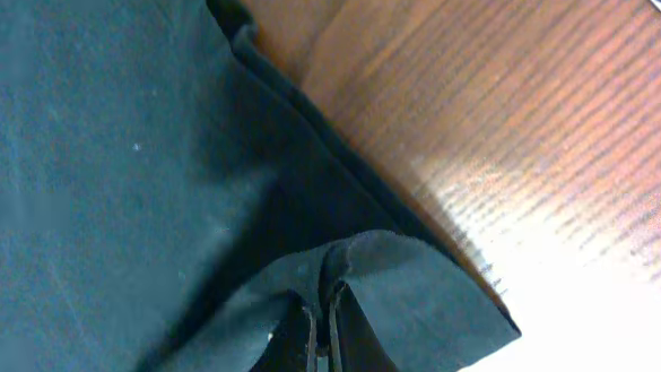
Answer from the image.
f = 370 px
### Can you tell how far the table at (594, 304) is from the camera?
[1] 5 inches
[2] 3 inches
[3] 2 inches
1

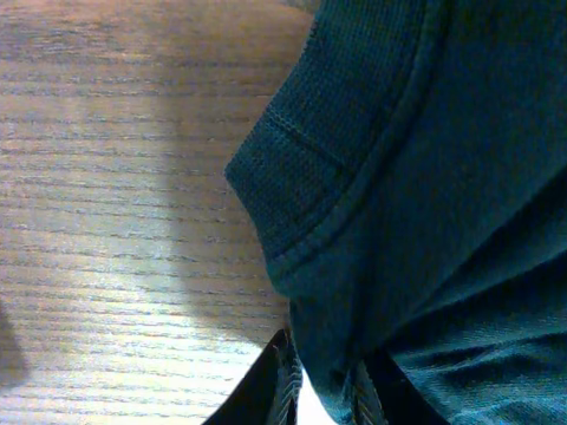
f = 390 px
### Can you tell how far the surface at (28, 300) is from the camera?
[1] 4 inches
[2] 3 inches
1

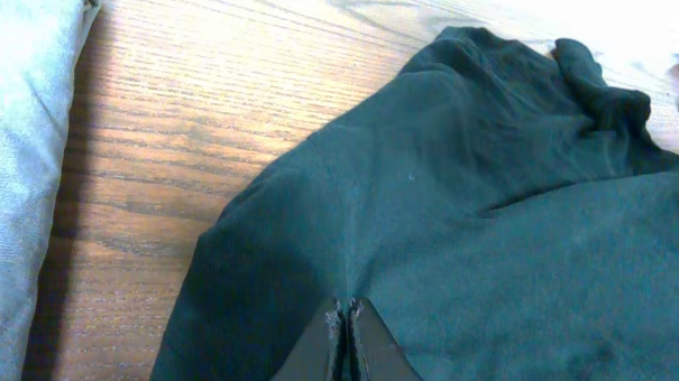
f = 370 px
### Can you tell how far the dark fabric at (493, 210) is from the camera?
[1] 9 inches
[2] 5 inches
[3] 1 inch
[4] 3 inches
1

